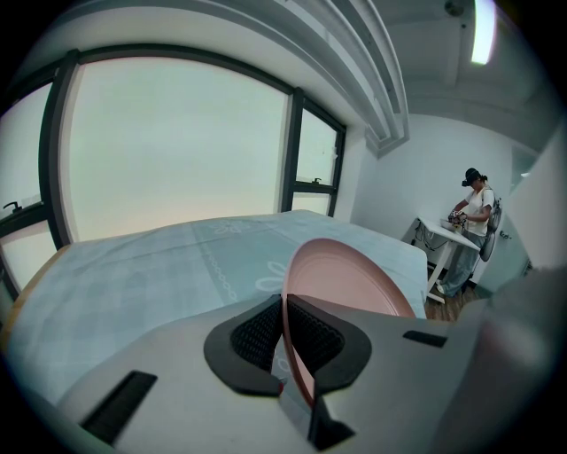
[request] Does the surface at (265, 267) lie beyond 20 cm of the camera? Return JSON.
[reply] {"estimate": true}
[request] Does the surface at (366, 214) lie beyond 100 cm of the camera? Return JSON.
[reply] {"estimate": true}
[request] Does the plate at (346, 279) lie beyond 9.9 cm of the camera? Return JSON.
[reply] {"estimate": true}
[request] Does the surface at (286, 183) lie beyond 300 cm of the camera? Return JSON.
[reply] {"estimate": false}
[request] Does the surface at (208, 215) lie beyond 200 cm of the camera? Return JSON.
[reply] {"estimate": false}
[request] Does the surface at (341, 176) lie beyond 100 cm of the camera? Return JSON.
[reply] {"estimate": true}
